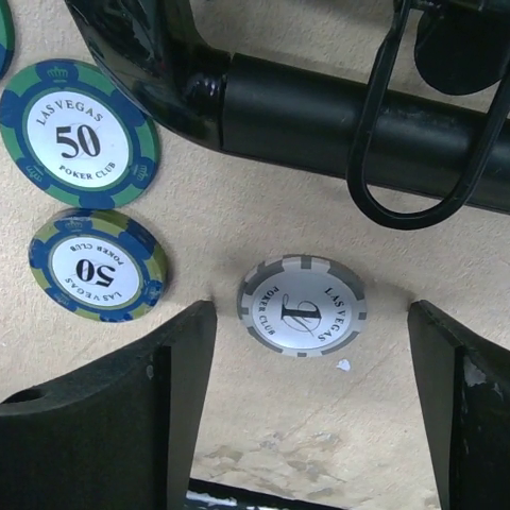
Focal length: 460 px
How far into the scene is the grey-white round poker chip, counting from the camera? Give it in centimeters. Roughly is fine. Digits only.
15
